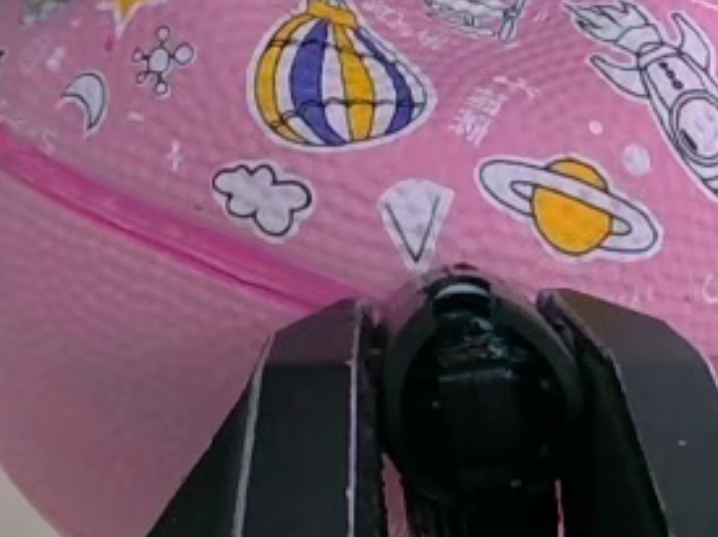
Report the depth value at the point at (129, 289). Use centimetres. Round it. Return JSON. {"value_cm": 12}
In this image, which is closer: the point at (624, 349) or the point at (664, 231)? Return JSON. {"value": "point at (624, 349)"}
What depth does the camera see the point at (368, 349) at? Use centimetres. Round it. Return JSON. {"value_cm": 9}
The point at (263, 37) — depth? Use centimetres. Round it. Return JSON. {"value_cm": 12}
